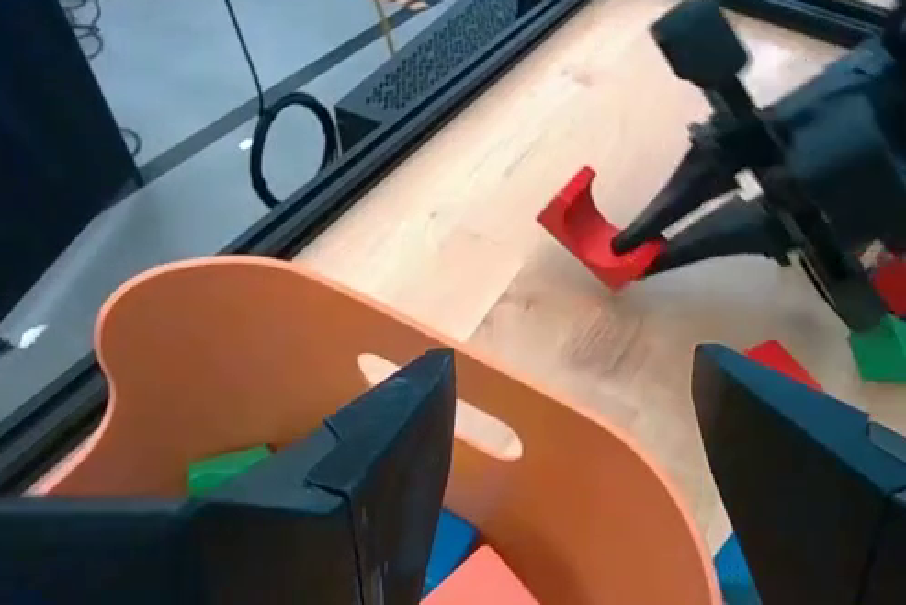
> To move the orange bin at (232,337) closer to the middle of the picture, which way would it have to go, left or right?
right
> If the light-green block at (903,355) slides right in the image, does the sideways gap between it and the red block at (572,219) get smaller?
no
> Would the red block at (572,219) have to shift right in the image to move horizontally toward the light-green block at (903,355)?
yes
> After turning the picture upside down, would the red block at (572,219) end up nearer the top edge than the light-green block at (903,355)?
no
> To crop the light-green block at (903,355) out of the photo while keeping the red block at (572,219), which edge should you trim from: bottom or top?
bottom
